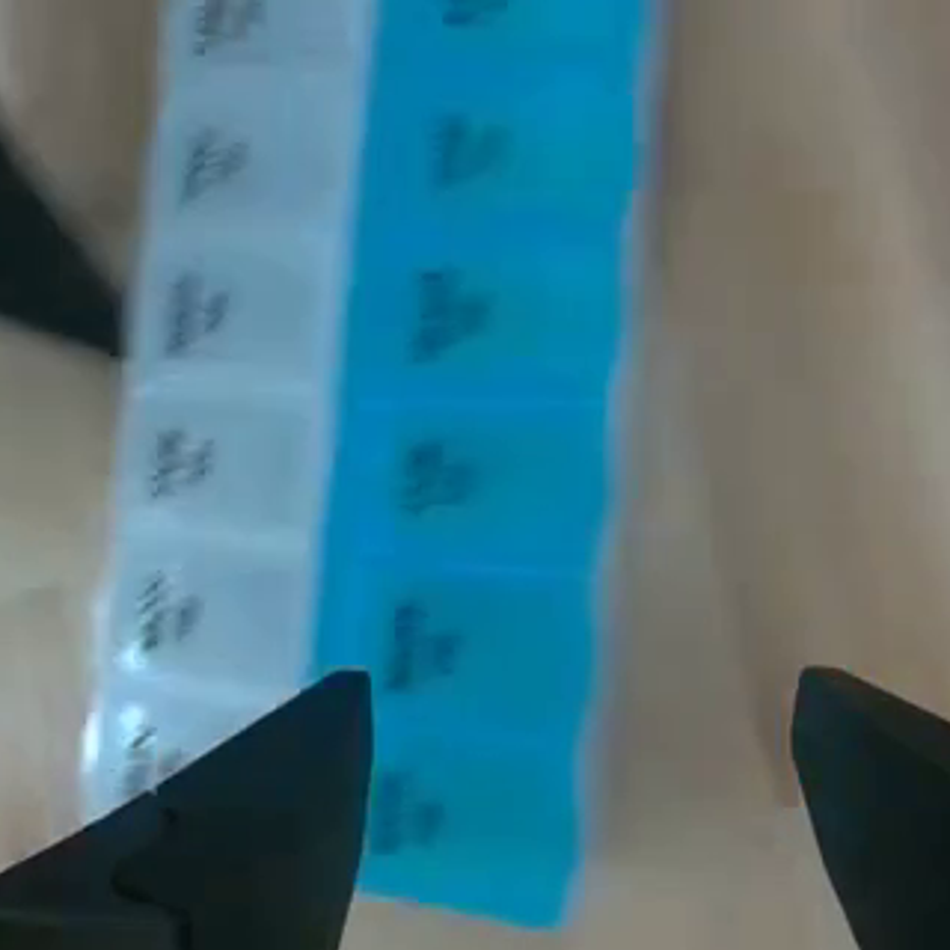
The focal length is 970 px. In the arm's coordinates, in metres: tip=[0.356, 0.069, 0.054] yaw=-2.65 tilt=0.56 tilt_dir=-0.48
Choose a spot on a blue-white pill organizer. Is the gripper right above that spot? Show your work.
Blue-white pill organizer: pixel (366, 470)
Spot straight below the gripper: (674, 676)
Offset right in the picture ~ -0.041 m
Offset up in the picture ~ 0.032 m
Picture right, in the arm's axes = (cos(yaw), sin(yaw)) = (cos(-2.65), sin(-2.65)) = (-0.882, -0.472)
Picture up, in the arm's axes = (-sin(yaw), cos(yaw)) = (0.472, -0.882)
Move = offset right * picture right + offset up * picture up = -0.041 * (-0.882, -0.472) + 0.032 * (0.472, -0.882) = (0.051, -0.009) m
Target = tip + move = (0.356, 0.069) + (0.051, -0.009) = (0.407, 0.060) m
Distance to move = sqrt(0.051**2 + (-0.009)**2) = 0.052 m
Lined up (within 0.02 m)? 0.052 >= 0.02, so no
